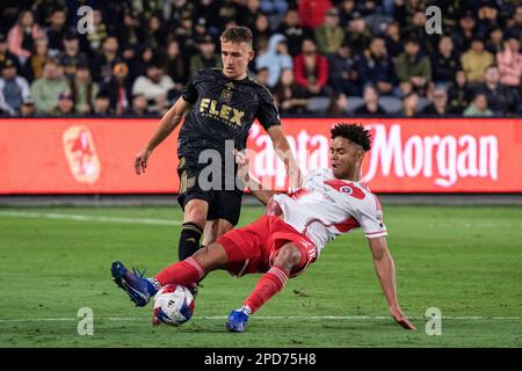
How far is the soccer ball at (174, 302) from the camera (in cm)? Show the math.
Edge pixels: (153, 305), (194, 305)
True span ≈ 28.1 cm
Span in the image = 194 - 153 = 41 px
Focal length ≈ 1430 px
Distance = focal length × true span / span in the image = 1430 × 28.1 / 41 = 980.1 cm
